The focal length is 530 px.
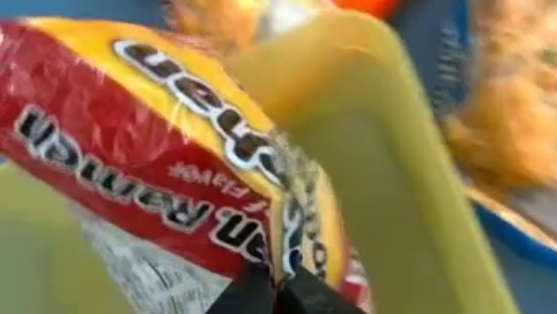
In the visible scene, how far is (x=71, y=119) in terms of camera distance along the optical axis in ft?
0.33

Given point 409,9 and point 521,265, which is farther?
point 409,9

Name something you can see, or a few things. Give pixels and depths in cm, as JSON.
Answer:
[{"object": "red packet", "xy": [142, 115], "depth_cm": 9.8}]

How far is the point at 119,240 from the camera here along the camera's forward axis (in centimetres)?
11.3

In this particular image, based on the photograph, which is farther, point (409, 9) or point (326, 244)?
point (409, 9)

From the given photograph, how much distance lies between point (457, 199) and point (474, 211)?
40 mm

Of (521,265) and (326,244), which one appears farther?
(521,265)

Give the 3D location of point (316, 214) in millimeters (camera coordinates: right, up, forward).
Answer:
(7, -12, 109)

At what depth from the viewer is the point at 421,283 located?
0.19 metres

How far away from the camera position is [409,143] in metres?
0.17

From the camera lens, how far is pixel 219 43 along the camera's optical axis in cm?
21.1

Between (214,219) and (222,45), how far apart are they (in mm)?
123

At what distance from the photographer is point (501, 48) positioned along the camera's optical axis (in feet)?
0.59

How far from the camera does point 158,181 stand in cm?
10.0

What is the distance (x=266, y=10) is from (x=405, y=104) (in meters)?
0.07

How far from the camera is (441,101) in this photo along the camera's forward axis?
8.45 inches

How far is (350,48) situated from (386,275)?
0.08 meters

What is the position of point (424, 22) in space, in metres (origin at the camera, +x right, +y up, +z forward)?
(0.058, 0.053, 0.226)
